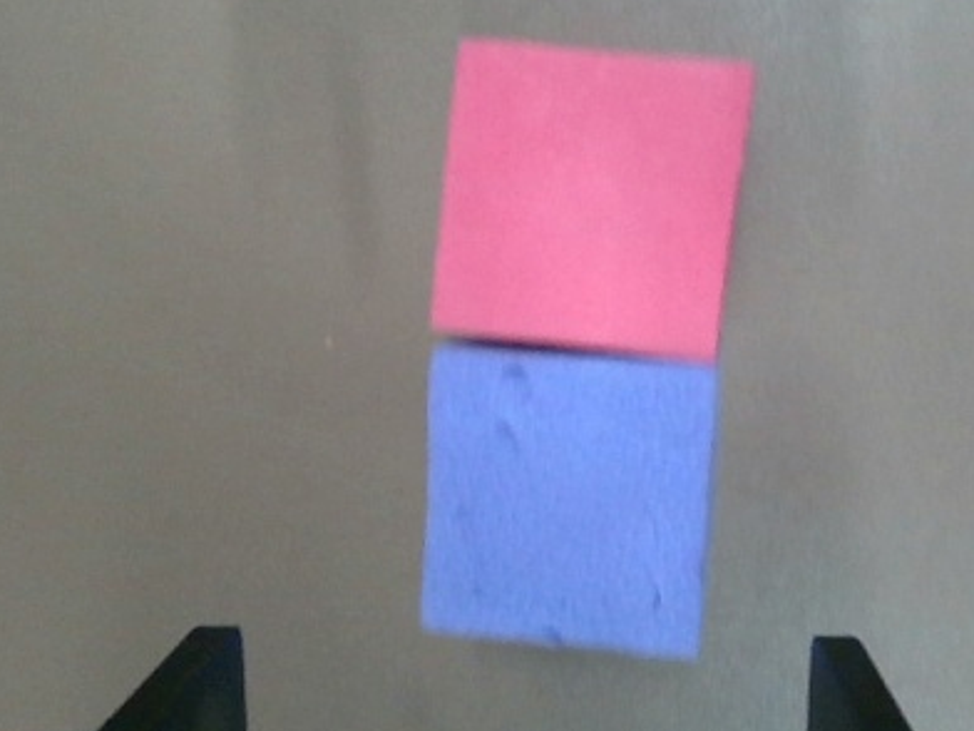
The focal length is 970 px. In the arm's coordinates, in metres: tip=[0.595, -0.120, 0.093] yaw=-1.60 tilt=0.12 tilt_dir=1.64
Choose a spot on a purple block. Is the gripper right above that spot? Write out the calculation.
Purple block: pixel (567, 501)
Where the gripper would land: (561, 603)
Offset right in the picture ≈ 0.001 m
Offset up in the picture ≈ 0.022 m
Picture right, in the arm's axes = (cos(yaw), sin(yaw)) = (cos(-1.60), sin(-1.60)) = (-0.029, -1.000)
Picture up, in the arm's axes = (-sin(yaw), cos(yaw)) = (1.000, -0.029)
Move = offset right × picture right + offset up × picture up = 0.001 × (-0.029, -1.000) + 0.022 × (1.000, -0.029) = (0.022, -0.002) m
New position = tip + move = (0.595, -0.120) + (0.022, -0.002) = (0.617, -0.122) m
Length of the move = √(0.022² + (-0.002)²) = 0.022 m
Lined up (within 0.02 m)? 0.022 ≥ 0.02, so no
